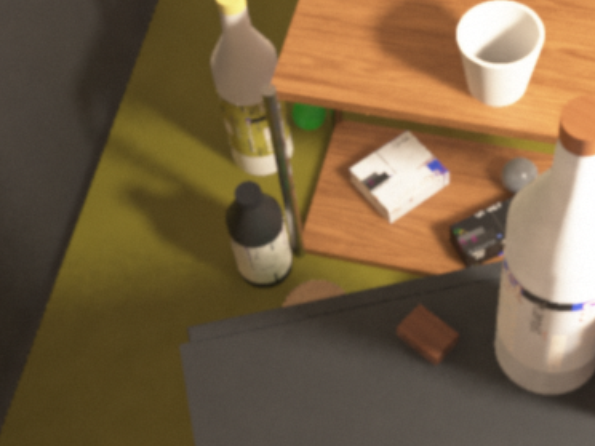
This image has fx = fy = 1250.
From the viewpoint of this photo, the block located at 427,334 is 0.95m away.
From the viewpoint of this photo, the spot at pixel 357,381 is 0.95m away.
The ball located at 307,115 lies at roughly 1.55m from the camera.
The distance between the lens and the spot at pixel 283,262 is 1.45m.
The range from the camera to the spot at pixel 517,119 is 1.17m.
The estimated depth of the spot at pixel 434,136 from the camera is 1.55m.
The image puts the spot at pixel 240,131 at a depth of 1.48m.
